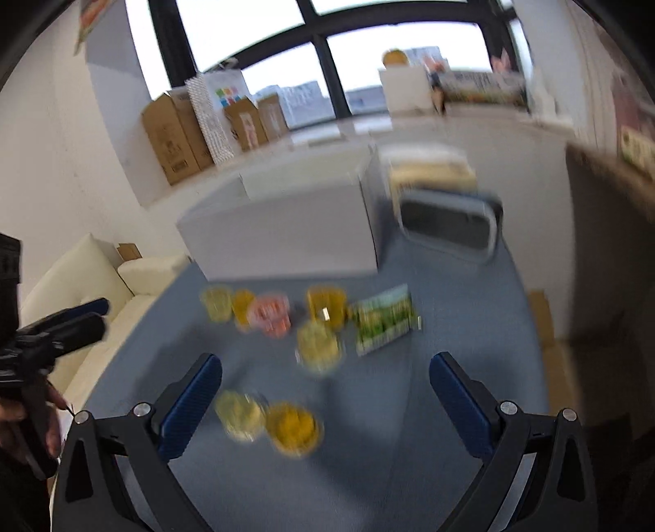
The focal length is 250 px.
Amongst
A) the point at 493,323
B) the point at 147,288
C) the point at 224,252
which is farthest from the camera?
the point at 147,288

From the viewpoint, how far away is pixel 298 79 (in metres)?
0.83

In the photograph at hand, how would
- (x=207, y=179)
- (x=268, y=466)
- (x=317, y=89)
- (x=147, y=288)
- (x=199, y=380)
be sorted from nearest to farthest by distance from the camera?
(x=199, y=380) < (x=268, y=466) < (x=207, y=179) < (x=317, y=89) < (x=147, y=288)

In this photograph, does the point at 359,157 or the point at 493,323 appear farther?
the point at 359,157

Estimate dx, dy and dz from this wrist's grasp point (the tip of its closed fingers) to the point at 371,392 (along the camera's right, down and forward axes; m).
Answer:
(0.038, 0.052, 0.059)

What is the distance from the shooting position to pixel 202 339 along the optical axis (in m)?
0.29

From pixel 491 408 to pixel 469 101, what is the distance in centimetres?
84.4

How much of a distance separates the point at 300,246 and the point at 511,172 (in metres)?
0.48

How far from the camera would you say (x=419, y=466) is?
13.1 cm

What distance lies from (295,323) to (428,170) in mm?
276

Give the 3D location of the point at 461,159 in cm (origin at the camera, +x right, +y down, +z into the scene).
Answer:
(19.4, -17.4, 28.3)

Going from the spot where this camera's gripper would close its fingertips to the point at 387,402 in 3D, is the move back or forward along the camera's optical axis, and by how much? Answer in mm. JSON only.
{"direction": "forward", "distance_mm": 48}

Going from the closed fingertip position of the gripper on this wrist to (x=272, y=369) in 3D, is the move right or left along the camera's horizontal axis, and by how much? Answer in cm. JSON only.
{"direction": "left", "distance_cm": 5.1}

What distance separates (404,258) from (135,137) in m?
1.13

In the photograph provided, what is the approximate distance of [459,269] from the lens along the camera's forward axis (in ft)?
0.86

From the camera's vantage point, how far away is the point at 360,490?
0.420ft

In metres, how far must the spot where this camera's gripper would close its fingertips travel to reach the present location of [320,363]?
0.10

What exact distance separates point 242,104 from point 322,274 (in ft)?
2.69

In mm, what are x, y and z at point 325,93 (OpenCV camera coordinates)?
(11, -814, 855)

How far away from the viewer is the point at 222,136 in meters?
0.79

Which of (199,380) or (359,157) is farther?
(359,157)

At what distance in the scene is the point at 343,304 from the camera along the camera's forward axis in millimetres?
243

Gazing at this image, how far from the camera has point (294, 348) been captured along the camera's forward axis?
0.807ft

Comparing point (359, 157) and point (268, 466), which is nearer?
point (268, 466)

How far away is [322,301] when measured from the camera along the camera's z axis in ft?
0.80

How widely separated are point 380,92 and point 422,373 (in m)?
1.07

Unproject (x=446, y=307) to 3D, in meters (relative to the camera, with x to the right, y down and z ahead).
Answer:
(0.123, 0.024, 0.230)
